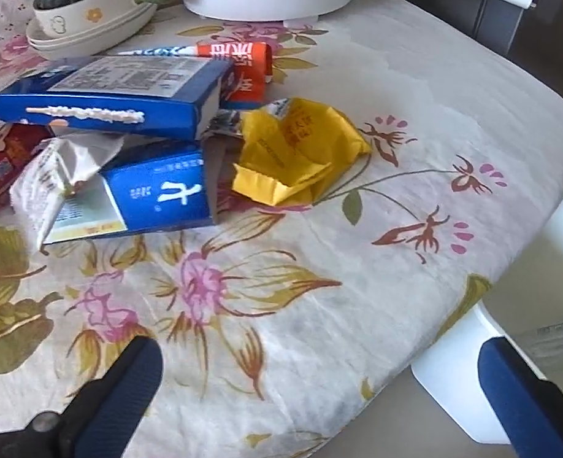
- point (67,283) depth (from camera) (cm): 21
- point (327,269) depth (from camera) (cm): 21
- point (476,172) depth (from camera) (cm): 25
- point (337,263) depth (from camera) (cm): 21
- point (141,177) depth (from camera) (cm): 20
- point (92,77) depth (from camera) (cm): 21
